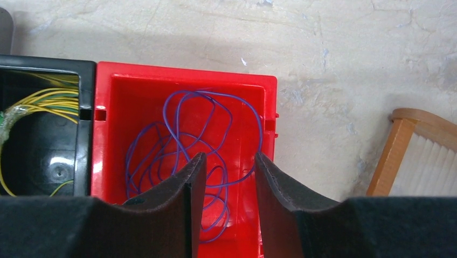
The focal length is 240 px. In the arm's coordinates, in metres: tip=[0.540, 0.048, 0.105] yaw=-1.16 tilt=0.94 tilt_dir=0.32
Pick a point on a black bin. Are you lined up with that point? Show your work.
Black bin: at (46, 152)
Spot straight below the gripper: (220, 151)
Offset right in the picture: about -0.161 m
Offset up in the picture: about -0.001 m
Picture right, in the arm's axes = (cos(yaw), sin(yaw)) = (cos(-1.16), sin(-1.16)) = (0.399, -0.917)
Picture up, in the arm's axes = (-sin(yaw), cos(yaw)) = (0.917, 0.399)
Move = offset right * picture right + offset up * picture up = -0.161 * (0.399, -0.917) + (-0.001) * (0.917, 0.399) = (-0.065, 0.147) m
Target = tip + move = (0.540, 0.048) + (-0.065, 0.147) = (0.475, 0.195) m
Distance to move = sqrt((-0.065)^2 + 0.147^2) = 0.161 m
Lined up (within 0.02 m)? 0.161 >= 0.02, so no
